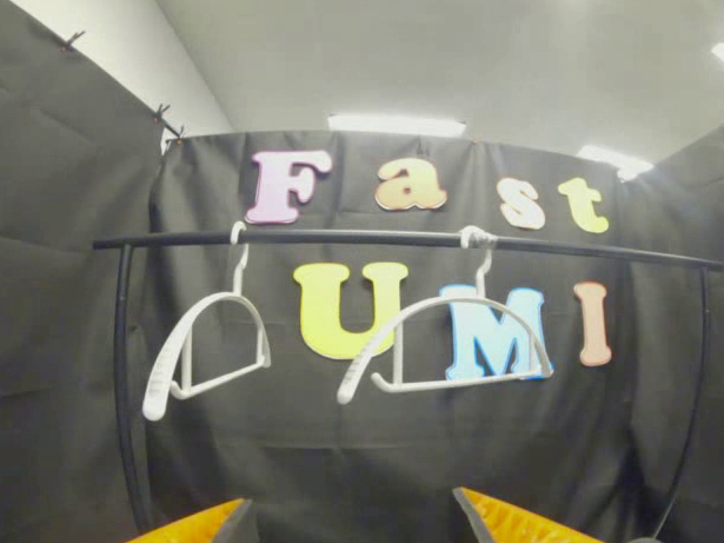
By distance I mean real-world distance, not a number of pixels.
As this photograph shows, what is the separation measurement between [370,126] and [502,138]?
1.180 metres

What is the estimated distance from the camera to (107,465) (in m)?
0.674

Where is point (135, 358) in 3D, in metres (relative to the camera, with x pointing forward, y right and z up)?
(0.883, -0.632, -0.261)

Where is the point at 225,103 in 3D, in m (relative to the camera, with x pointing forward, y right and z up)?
(2.563, -1.046, 1.550)

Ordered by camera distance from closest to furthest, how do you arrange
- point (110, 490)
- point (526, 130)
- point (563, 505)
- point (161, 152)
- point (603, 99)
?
point (110, 490) < point (563, 505) < point (161, 152) < point (603, 99) < point (526, 130)

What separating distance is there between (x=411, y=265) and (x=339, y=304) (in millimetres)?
251

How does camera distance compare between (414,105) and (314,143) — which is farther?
(414,105)

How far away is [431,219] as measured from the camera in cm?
118.7

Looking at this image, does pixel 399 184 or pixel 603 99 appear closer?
pixel 399 184

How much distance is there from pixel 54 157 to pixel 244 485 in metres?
1.118

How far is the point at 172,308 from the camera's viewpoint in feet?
3.221

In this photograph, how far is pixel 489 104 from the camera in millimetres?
2562

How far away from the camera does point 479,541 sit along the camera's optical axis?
8.4cm

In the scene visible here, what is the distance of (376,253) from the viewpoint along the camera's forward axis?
1.125 metres

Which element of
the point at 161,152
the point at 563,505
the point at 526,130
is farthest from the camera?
the point at 526,130

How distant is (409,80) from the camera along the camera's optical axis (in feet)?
7.788

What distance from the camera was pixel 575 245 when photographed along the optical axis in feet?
1.369

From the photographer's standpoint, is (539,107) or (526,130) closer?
(539,107)

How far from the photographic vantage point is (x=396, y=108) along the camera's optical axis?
109.23 inches

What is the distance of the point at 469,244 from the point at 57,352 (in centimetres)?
89.7

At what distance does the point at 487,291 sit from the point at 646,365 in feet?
2.185

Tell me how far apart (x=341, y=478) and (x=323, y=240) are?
0.742 meters

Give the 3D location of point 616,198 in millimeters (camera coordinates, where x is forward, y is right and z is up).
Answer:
(1264, 1046, 374)
